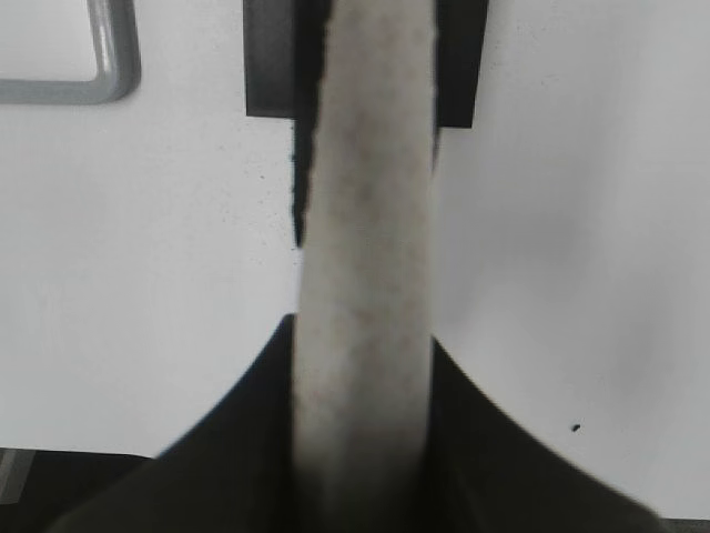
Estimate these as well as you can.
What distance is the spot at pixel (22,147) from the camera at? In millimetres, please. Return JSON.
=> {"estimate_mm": 192}
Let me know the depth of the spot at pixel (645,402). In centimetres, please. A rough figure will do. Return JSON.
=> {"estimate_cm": 24}
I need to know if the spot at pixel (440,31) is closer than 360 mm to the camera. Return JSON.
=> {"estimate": true}
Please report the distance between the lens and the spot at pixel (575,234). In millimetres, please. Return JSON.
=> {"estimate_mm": 204}
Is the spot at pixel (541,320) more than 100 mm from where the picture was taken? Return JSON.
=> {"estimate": true}
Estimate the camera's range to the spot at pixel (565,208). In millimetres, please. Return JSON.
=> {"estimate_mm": 199}
